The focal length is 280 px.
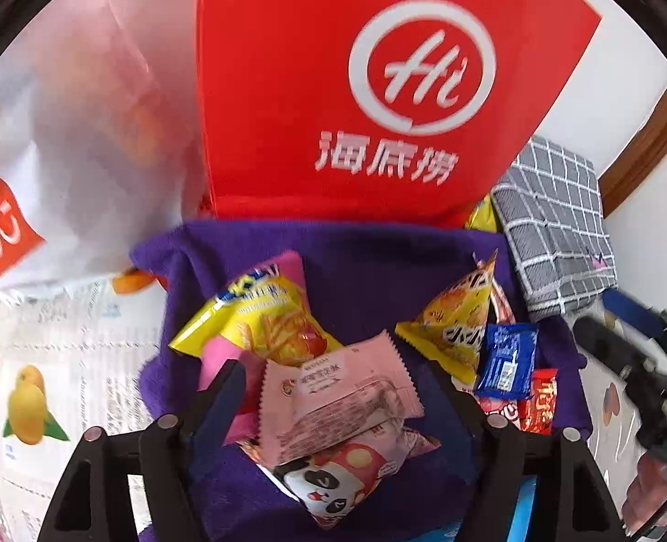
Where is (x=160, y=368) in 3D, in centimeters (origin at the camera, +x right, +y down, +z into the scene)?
(-9.1, 4.9, 12.2)

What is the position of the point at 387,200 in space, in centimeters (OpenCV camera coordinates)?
(3.9, -5.2, 19.9)

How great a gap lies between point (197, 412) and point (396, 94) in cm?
16.4

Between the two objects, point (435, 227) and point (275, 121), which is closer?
point (275, 121)

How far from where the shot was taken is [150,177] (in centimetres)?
14.2

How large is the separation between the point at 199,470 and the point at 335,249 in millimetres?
168

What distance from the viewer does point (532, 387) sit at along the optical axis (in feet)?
0.569

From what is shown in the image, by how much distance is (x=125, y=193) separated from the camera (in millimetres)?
128

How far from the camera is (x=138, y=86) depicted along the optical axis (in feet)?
0.363

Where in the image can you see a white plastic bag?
(61, 153)

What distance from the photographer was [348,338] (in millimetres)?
187

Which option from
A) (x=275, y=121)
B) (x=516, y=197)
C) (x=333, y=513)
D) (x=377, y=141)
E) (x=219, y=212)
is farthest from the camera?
(x=516, y=197)

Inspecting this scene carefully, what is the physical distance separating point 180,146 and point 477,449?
0.746 feet

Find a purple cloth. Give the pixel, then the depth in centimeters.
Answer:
(374,269), 21.7 centimeters

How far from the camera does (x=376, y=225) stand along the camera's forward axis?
0.206 metres

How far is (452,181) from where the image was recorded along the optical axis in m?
0.189

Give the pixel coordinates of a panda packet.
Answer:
[333, 486]

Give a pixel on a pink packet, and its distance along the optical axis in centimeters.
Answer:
[337,398], 11.4 centimeters

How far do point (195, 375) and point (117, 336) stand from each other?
77mm

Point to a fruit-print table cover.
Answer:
[37,385]

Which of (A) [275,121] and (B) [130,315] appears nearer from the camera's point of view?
(A) [275,121]

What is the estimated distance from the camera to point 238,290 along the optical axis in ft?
0.438
